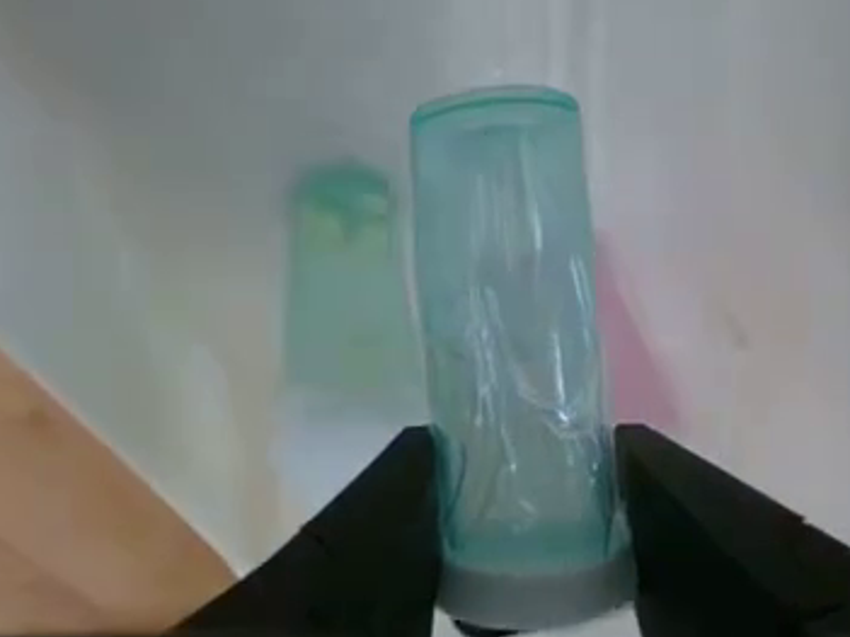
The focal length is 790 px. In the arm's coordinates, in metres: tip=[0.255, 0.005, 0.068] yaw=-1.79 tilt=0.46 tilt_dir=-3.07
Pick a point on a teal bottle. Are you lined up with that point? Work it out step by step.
Teal bottle: pixel (517, 340)
Spot straight below the gripper: (457, 152)
Error right in the picture ≈ -0.002 m
Error up in the picture ≈ 0.019 m (measured parallel to the ground, though from here the point appears below the landing spot)
Picture right, in the arm's axes = (cos(yaw), sin(yaw)) = (cos(-1.79), sin(-1.79)) = (-0.217, -0.976)
Picture up, in the arm's axes = (-sin(yaw), cos(yaw)) = (0.976, -0.217)
Move = error right × picture right + error up × picture up = -0.002 × (-0.217, -0.976) + 0.019 × (0.976, -0.217) = (0.019, -0.002) m
Goal = tip + move = (0.255, 0.005) + (0.019, -0.002) = (0.274, 0.003) m
Length of the move = √(0.019² + (-0.002)²) = 0.019 m
Lined up (within 0.02 m)? 0.019 < 0.02, so yes
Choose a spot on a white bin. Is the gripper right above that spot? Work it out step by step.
White bin: pixel (848, 173)
Spot straight below the gripper: (457, 152)
Error right in the picture ≈ 0.095 m
Error up in the picture ≈ -0.016 m
Picture right, in the arm's axes = (cos(yaw), sin(yaw)) = (cos(-1.79), sin(-1.79)) = (-0.217, -0.976)
Picture up, in the arm's axes = (-sin(yaw), cos(yaw)) = (0.976, -0.217)
Move = error right × picture right + error up × picture up = 0.095 × (-0.217, -0.976) + (-0.016) × (0.976, -0.217) = (-0.036, -0.089) m
Goal = tip + move = (0.255, 0.005) + (-0.036, -0.089) = (0.219, -0.084) m
Length of the move = √((-0.036)² + (-0.089)²) = 0.096 m
Lined up (within 0.02 m)? 0.096 ≥ 0.02, so no
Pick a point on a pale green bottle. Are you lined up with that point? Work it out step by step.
Pale green bottle: pixel (340, 267)
Spot straight below the gripper: (457, 152)
Error right in the picture ≈ -0.027 m
Error up in the picture ≈ -0.027 m
Picture right, in the arm's axes = (cos(yaw), sin(yaw)) = (cos(-1.79), sin(-1.79)) = (-0.217, -0.976)
Picture up, in the arm's axes = (-sin(yaw), cos(yaw)) = (0.976, -0.217)
Move = error right × picture right + error up × picture up = -0.027 × (-0.217, -0.976) + (-0.027) × (0.976, -0.217) = (-0.020, 0.032) m
Goal = tip + move = (0.255, 0.005) + (-0.020, 0.032) = (0.235, 0.037) m
Length of the move = √((-0.020)² + 0.032²) = 0.038 m
Lined up (within 0.02 m)? 0.038 ≥ 0.02, so no
